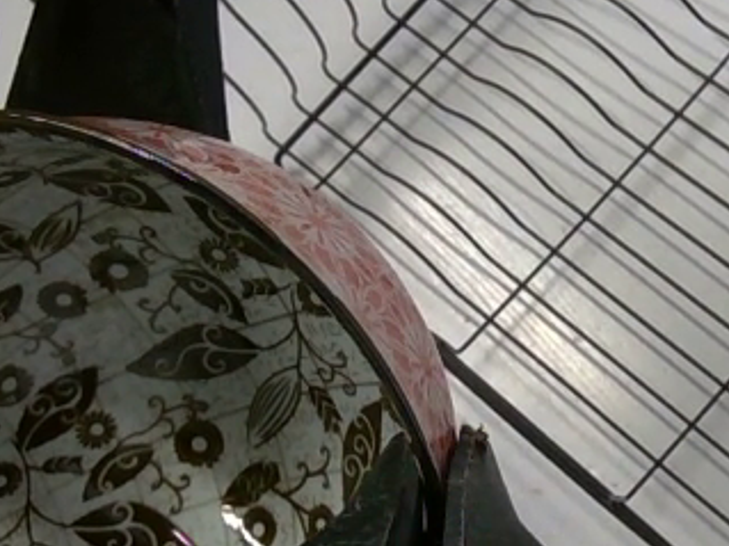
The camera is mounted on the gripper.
Looking at this photo, what's the depth of the spot at 698,528, in centimetres? Say it as you would aloud.
Forty-four centimetres

nearer the camera? the spot at 682,293 or the spot at 60,382
The spot at 60,382

Quick one: the spot at 492,394 nearer the lens than the spot at 204,467?
Nope

Say the depth of the spot at 140,238. Answer in centimetres. Say it as you would aloud.
Eighteen centimetres

How far back from the lens is the spot at 30,435, in centimetres? Say it as you would aloud.
Nineteen centimetres

